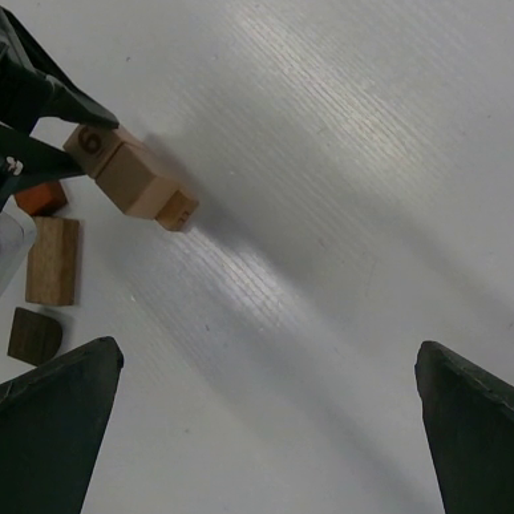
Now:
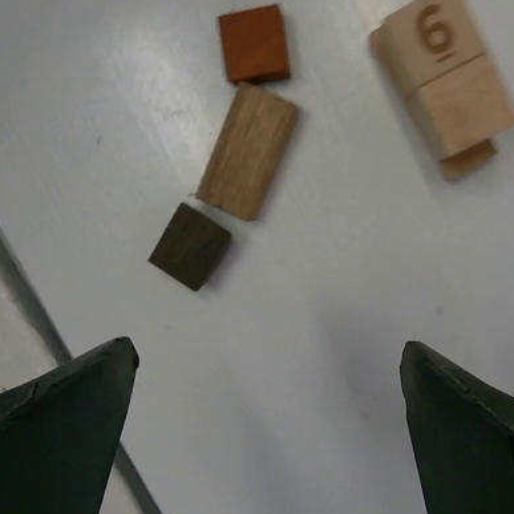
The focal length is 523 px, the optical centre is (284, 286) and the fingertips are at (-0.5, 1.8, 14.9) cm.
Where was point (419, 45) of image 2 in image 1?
[84, 153]
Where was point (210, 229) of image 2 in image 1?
[37, 320]
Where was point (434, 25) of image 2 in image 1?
[88, 137]
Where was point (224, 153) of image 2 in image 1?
[33, 265]
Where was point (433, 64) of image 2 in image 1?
[94, 159]
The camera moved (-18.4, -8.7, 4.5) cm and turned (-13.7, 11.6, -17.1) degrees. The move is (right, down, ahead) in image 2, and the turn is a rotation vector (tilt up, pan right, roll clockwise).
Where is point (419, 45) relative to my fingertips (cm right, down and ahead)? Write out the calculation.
Same point in image 1: (84, 153)
Lens distortion: small
Corrected for the turn = (84, 153) rotated by (13.7, -11.6, 17.1) degrees = (1, -100)
Parallax in x = 1 − 419 = -418 px
Pixels from centre = 1 − 284 = -283 px
Depth = (focal length × move right − pixels from centre × move ahead) / parallax = (523 × (-18.4) − (-283) × 4.5) / (-418) = (-9623.2 − (-1273.5)) / (-418) = -8349.7 / (-418) = 20.0 cm
Right of the camera = (x − centre x) × depth / focal length = (419 − 284) × 20.0 / 523 = 5.2 cm
Down from the camera = (y − centre y) × depth / focal length = (45 − 286) × 20.0 / 523 = -9.2 cm
Offset = (right, down, depth) − fingertips = (5.2, -9.2, 20.0) − (-0.5, 1.8, 14.9) = (5.7, -11.0, 5.1) cm
Is that point where the fingertips would close? no
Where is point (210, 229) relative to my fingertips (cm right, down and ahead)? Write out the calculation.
Same point in image 1: (37, 320)
Lens distortion: small
Corrected for the turn = (37, 320) rotated by (13.7, -11.6, 17.1) degrees = (-97, 86)
Parallax in x = -97 − 210 = -307 px
Pixels from centre = -97 − 284 = -381 px
Depth = (focal length × move right − pixels from centre × move ahead) / parallax = (523 × (-18.4) − (-381) × 4.5) / (-307) = (-9623.2 − (-1714.5)) / (-307) = -7908.7 / (-307) = 25.8 cm
Right of the camera = (x − centre x) × depth / focal length = (210 − 284) × 25.8 / 523 = -3.7 cm
Down from the camera = (y − centre y) × depth / focal length = (229 − 286) × 25.8 / 523 = -2.8 cm
Offset = (right, down, depth) − fingertips = (-3.7, -2.8, 25.8) − (-0.5, 1.8, 14.9) = (-3.2, -4.6, 10.9) cm
Is that point where the fingertips would close? no
